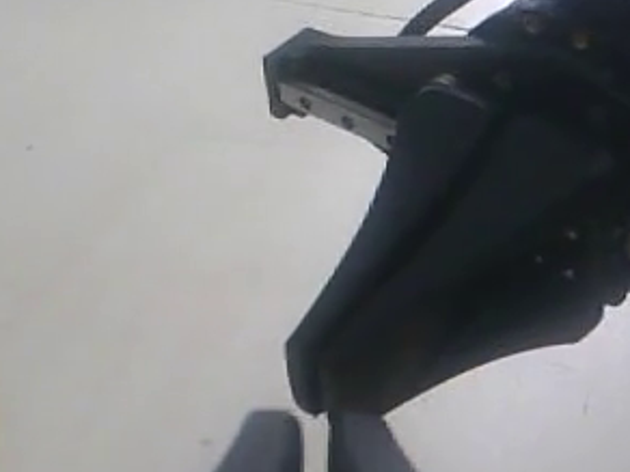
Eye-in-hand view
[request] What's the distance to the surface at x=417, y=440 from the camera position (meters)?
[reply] 0.440m.
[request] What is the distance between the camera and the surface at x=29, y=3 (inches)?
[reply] 32.2in.
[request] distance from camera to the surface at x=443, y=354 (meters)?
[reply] 0.214m.
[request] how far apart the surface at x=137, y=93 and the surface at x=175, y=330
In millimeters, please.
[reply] 253mm.
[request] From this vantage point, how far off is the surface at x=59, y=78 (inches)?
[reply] 28.0in.
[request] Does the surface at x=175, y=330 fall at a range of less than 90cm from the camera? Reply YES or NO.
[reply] YES.
